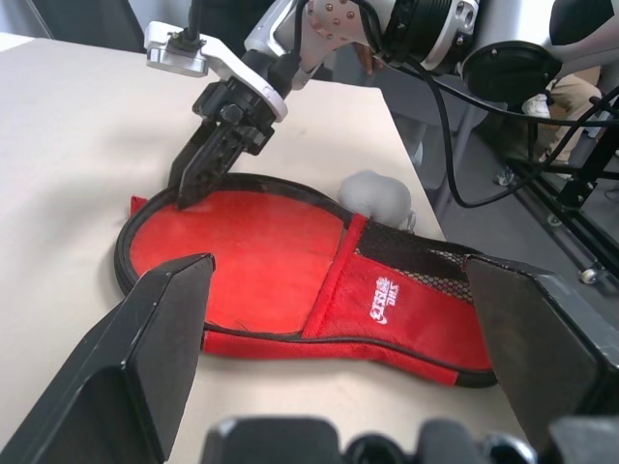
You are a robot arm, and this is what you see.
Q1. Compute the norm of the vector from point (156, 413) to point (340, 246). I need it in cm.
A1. approx. 24.7 centimeters

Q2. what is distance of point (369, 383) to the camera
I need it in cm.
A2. approx. 22.7 centimeters

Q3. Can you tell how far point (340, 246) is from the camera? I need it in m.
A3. approx. 0.305 meters

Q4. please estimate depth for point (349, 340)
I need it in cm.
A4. approx. 23.1 centimeters

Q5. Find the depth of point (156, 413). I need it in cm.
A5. approx. 6.5 centimeters

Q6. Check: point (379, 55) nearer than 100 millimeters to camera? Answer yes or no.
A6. no

